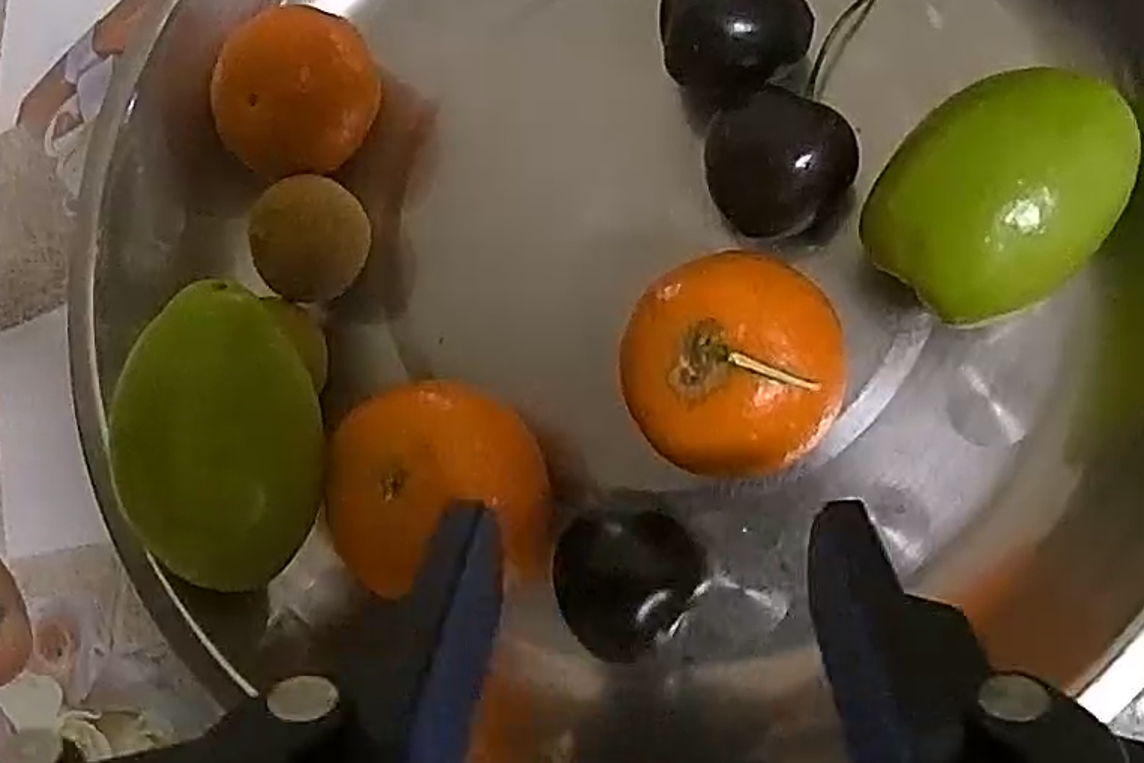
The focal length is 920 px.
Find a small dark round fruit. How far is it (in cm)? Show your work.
Pixel: (631, 569)
Edge pixels: (576, 517), (671, 631)
Apparent size = √((671 - 576)² + (631 - 517)²) = 148 px
True size ≈ 2.5 cm
Distance = focal length · true size / apparent size = 920 · 2.5 / 148 = 15.5 cm
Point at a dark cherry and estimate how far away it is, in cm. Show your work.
Pixel: (781, 156)
Edge pixels: (717, 206), (839, 114)
Apparent size = √((839 - 717)² + (206 - 114)²) = 153 px
True size ≈ 2.7 cm
Distance = focal length · true size / apparent size = 920 · 2.7 / 153 = 16.2 cm
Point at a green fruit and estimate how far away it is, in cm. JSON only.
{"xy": [997, 197], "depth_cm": 13.6}
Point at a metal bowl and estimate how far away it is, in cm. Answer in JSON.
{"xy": [1065, 467], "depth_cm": 15.3}
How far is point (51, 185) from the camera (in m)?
0.214
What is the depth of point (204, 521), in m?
0.134
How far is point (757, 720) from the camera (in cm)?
15.2
